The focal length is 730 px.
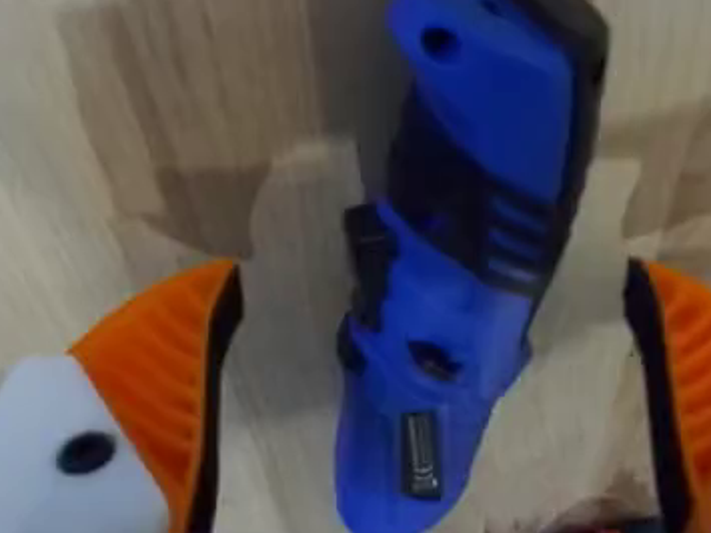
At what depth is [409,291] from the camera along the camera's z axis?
19.0cm

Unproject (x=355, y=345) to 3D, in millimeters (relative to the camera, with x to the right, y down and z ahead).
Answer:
(0, 22, 207)

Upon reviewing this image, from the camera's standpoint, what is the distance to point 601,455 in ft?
0.961

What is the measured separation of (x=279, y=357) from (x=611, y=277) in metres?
0.110

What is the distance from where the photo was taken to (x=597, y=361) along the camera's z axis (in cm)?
24.7

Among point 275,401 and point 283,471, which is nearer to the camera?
point 275,401

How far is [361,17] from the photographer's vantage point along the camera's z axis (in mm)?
160

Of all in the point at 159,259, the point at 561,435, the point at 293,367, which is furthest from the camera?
the point at 561,435

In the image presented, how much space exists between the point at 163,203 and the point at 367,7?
78mm

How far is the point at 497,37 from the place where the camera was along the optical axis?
0.157 meters

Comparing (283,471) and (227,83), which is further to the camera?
(283,471)

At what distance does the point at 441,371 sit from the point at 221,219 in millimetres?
73

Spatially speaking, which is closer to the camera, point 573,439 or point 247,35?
point 247,35

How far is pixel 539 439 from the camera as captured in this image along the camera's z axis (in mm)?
284

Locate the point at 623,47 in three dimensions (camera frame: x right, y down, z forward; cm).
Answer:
(6.1, -5.0, 16.2)

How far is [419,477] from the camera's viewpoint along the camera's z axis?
22.0 centimetres

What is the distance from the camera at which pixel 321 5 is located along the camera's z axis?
0.519 feet

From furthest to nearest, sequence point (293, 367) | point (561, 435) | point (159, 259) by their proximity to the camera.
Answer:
1. point (561, 435)
2. point (293, 367)
3. point (159, 259)

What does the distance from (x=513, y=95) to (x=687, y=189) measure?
0.065 metres

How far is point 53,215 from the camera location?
203mm

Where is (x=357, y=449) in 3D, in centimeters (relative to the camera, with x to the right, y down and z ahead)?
(0.1, 5.6, 22.4)

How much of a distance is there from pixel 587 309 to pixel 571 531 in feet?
0.537
